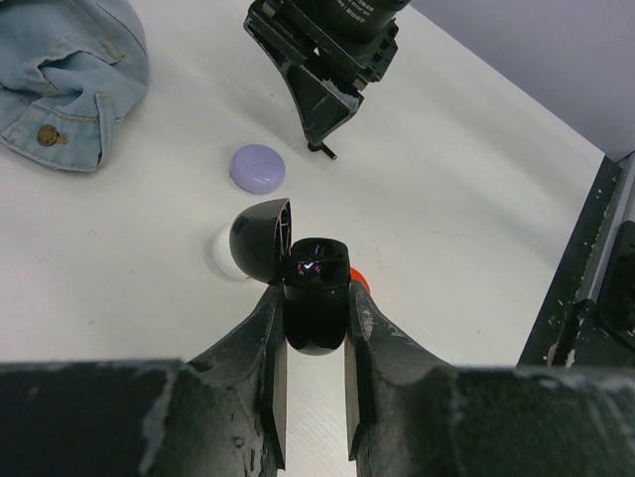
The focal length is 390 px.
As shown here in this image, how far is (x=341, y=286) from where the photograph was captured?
117mm

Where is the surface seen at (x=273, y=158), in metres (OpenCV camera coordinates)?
(-0.046, -0.072, 0.353)

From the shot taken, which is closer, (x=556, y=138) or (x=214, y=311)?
(x=214, y=311)

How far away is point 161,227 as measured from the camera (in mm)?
305

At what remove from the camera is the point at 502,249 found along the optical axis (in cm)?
41.5

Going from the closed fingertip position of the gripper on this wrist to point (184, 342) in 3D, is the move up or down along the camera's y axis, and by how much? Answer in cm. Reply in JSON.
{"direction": "down", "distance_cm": 5.3}

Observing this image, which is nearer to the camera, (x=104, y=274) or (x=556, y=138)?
(x=104, y=274)

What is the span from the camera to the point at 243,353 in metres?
0.082

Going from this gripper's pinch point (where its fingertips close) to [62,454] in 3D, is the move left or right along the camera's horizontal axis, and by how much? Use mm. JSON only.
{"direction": "left", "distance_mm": 18}

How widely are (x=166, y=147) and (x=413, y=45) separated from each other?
0.420 m

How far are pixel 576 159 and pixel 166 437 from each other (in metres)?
0.670

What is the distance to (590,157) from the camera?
0.583 metres

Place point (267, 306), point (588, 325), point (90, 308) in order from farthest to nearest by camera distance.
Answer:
point (588, 325) > point (90, 308) > point (267, 306)

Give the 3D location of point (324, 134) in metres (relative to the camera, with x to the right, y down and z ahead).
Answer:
(0.001, -0.089, 0.335)

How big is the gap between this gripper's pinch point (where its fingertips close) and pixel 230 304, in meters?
0.159

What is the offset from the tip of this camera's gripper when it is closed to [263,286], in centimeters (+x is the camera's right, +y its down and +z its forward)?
(-4.5, 1.9, 15.7)

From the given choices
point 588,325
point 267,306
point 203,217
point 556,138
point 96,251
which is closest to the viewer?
point 267,306

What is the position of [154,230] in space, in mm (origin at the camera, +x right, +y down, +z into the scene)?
(-132, -6, 301)

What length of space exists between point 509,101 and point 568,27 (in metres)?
0.157

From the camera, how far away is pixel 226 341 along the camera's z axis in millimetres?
90

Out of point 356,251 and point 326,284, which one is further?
point 356,251

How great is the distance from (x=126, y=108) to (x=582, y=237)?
0.525 m

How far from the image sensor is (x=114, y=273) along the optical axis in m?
0.274

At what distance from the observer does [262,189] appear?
1.125 ft

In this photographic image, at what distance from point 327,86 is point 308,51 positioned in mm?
28

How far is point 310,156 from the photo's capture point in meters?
0.395

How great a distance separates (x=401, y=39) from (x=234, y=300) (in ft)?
1.601
